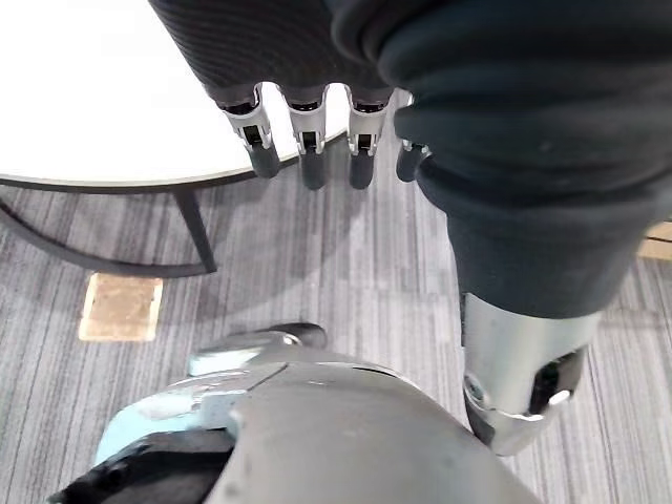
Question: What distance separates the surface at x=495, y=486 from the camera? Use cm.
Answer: The camera is 8.1 cm from the surface at x=495, y=486.

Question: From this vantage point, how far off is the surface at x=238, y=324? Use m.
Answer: Somewhere near 0.537 m.

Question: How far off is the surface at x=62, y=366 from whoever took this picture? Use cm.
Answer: I'd say 48.6 cm.

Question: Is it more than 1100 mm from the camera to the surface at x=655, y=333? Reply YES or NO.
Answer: NO

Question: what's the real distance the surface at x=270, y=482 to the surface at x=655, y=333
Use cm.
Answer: approx 101.5 cm

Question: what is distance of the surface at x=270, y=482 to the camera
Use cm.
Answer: Close to 7.0 cm.

